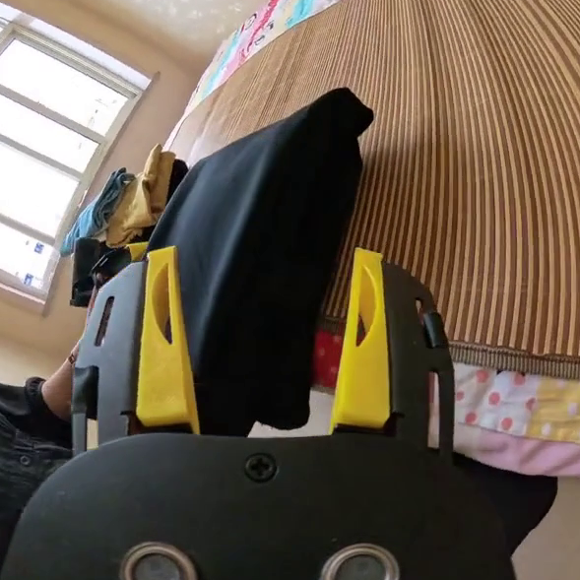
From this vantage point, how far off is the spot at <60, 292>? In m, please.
Approximately 1.557 metres.
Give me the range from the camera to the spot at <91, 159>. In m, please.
1.610 metres, roughly.
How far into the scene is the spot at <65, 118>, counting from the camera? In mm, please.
1392 millimetres or so.
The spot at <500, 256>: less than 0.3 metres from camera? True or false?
True.
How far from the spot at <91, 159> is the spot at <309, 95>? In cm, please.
I get 206.3 centimetres.
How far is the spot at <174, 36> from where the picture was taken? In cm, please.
Looks like 144.9 centimetres.
